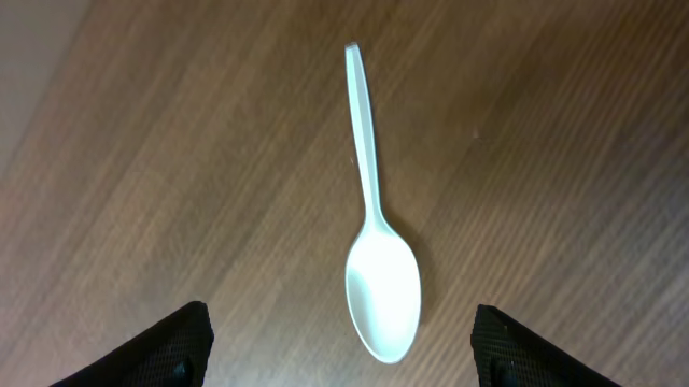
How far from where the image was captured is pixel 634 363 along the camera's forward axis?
0.14 metres

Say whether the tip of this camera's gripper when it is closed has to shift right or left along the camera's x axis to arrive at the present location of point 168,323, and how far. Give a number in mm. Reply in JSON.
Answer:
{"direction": "left", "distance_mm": 38}

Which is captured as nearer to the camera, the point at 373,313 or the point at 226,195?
the point at 373,313

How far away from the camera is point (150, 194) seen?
0.25 metres

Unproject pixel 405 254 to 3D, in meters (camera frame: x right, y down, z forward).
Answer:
(0.031, 0.030, 0.171)

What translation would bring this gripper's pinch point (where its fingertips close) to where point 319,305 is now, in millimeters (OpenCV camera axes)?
(-12, 27, 96)

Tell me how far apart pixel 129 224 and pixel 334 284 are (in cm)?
16.2

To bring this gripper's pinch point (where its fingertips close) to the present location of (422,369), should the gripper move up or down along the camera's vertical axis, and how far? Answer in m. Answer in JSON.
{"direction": "down", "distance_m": 0.051}

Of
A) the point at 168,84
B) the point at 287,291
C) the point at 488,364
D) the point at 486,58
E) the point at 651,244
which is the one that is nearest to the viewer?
the point at 488,364

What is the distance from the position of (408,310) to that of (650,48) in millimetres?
160

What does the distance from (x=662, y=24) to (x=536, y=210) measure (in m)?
0.10

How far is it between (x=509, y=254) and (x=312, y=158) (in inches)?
4.53

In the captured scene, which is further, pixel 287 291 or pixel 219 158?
pixel 219 158

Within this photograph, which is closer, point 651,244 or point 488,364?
point 488,364

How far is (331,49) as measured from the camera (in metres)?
0.21

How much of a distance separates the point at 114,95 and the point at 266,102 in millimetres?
143

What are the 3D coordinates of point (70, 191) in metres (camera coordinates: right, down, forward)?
(-0.217, 0.000, 0.276)

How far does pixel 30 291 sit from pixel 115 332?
0.10 m

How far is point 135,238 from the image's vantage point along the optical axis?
246mm

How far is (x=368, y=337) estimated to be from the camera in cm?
17.0

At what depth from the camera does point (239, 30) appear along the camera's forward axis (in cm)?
23.8

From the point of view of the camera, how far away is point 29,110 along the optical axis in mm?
304

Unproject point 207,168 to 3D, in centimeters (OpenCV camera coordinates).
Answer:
(-8.9, -1.6, 23.2)

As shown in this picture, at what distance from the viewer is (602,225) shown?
0.495ft

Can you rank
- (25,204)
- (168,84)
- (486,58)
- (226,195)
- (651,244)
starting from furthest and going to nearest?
(25,204), (168,84), (226,195), (486,58), (651,244)

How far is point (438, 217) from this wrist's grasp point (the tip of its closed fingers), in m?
0.10

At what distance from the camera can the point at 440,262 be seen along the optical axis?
0.17 metres
